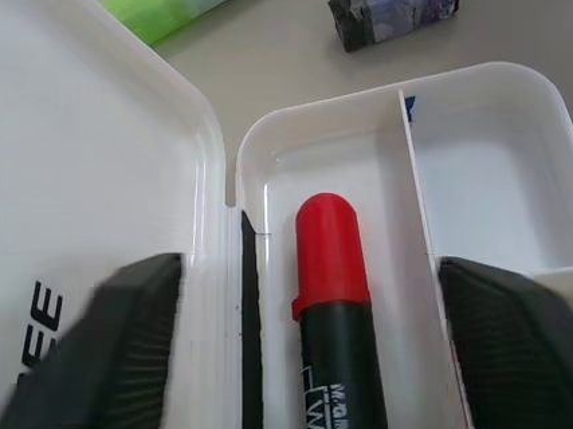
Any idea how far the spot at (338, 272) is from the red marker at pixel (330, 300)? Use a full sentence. As the crow flies, the spot at (338, 272) to the red marker at pixel (330, 300) is 0.8cm.
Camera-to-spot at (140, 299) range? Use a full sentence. The spot at (140, 299) has a depth from the camera of 8.7cm.
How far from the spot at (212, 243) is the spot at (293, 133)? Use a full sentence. As the crow flies, the spot at (293, 133) to the spot at (212, 243) is 5.5cm.
